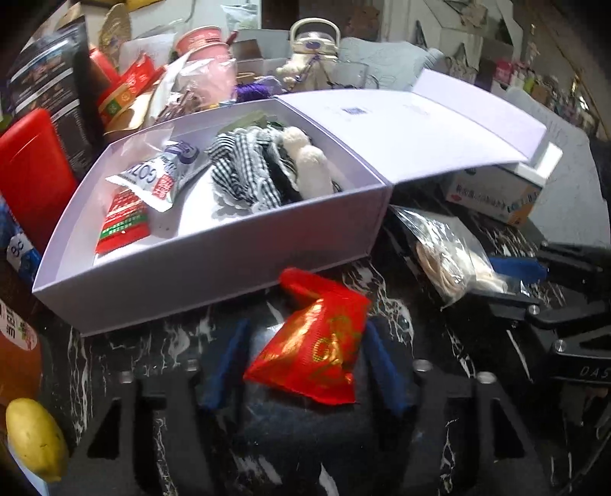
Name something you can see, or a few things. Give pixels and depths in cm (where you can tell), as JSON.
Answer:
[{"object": "checked cloth", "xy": [244, 172], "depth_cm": 14.1}, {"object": "silver sachet", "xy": [160, 179], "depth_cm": 15.1}, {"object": "handled bottle", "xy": [315, 42]}, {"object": "open white box", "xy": [210, 263], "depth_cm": 10.7}, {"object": "red packet", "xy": [122, 225], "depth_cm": 15.8}, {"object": "yellow fruit", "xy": [34, 439]}]

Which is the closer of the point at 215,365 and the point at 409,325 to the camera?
the point at 215,365

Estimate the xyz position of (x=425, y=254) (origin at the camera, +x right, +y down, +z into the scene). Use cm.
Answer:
(6.8, -0.2, 11.8)

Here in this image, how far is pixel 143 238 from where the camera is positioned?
0.161m

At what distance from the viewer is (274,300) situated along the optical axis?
0.137 m

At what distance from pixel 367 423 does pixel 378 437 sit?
0.010 metres

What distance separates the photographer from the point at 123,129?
19.9 cm

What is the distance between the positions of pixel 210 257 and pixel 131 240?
0.115 metres

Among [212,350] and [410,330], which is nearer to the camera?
[212,350]

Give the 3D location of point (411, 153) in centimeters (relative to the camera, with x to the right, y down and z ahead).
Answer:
(7.1, -6.9, 13.2)

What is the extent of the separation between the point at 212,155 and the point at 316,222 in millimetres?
113

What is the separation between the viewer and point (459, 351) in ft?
0.373

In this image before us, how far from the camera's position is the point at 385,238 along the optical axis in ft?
0.563

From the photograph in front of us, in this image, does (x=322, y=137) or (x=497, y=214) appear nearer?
(x=322, y=137)

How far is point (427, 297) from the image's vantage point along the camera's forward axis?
139 millimetres

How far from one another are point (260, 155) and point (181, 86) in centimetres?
21.4

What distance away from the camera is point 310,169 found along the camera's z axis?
13.2 centimetres

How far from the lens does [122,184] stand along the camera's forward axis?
13.6 centimetres
